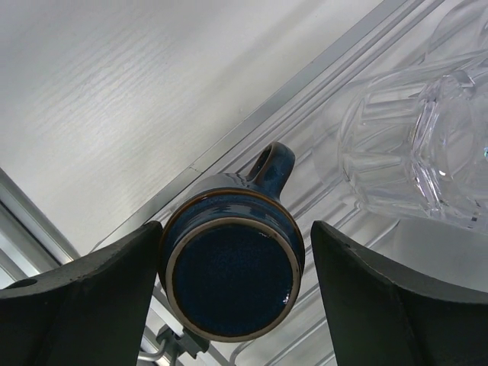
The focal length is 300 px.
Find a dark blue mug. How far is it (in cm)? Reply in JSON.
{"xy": [232, 274], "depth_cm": 11.2}
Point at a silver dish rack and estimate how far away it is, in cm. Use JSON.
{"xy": [335, 76], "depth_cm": 22.4}
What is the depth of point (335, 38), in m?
0.221
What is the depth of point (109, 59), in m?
0.214
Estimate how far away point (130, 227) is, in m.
0.134
